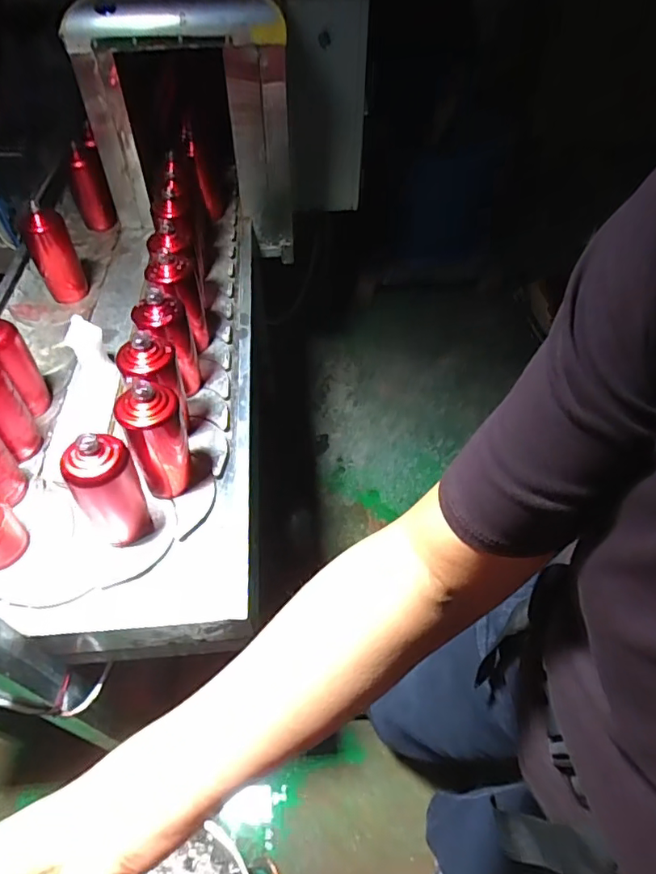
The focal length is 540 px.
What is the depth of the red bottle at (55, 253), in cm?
113.9
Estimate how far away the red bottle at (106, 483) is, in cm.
71.9
